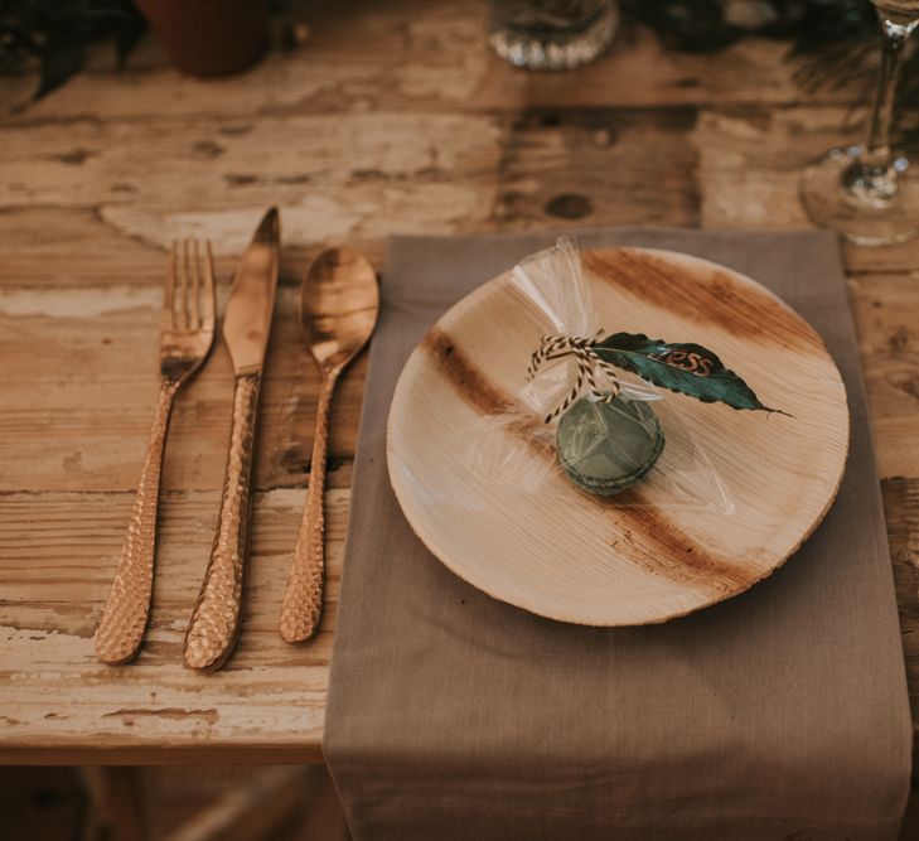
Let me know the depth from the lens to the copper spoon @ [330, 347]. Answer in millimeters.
712 mm

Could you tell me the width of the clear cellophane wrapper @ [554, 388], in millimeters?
95 mm

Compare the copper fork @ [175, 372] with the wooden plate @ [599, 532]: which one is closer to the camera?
The wooden plate

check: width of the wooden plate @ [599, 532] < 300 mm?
Yes

